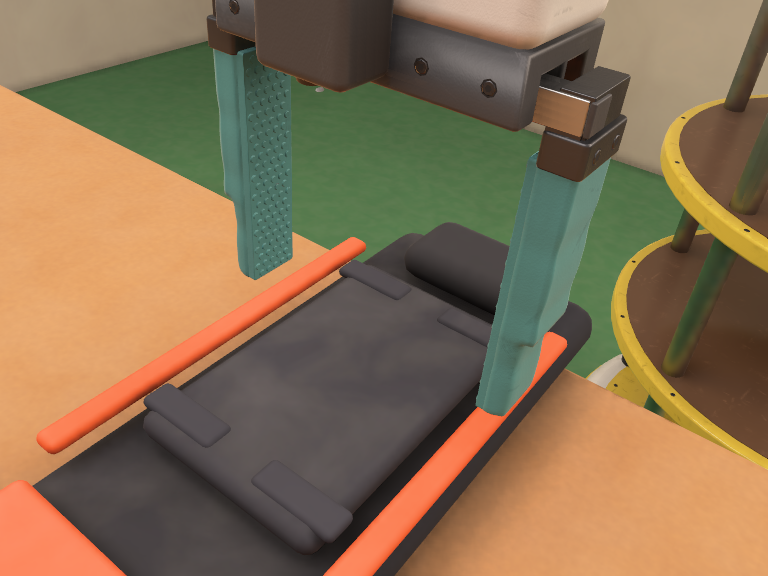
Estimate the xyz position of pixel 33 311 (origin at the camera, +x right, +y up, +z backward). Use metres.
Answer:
(-0.221, -0.015, -0.434)

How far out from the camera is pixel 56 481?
0.986ft

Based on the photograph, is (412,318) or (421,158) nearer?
(412,318)

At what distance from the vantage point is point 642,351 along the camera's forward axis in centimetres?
87.6

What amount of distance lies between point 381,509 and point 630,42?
86.25 inches

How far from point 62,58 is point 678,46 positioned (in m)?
2.145

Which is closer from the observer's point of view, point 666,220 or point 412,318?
point 412,318

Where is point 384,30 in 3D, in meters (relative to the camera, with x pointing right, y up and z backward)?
(0.000, 0.067, -0.178)

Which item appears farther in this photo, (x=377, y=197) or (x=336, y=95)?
(x=336, y=95)

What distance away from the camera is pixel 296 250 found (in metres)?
0.509

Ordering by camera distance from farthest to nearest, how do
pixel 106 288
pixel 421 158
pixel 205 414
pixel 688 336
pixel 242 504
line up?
pixel 421 158
pixel 688 336
pixel 106 288
pixel 205 414
pixel 242 504

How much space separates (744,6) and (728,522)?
200.9 cm

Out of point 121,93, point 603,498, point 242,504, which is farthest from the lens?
point 121,93

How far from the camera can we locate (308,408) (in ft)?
1.051

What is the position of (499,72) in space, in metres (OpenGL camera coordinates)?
(0.028, 0.053, -0.169)

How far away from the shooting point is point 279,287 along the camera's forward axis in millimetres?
393

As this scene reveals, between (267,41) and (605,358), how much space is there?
1464 mm

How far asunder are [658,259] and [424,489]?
86.9 centimetres

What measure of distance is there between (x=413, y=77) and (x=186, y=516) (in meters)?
0.207

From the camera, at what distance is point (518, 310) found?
213 millimetres

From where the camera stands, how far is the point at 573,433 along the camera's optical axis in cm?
38.3

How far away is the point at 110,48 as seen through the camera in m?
2.702

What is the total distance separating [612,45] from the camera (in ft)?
7.202
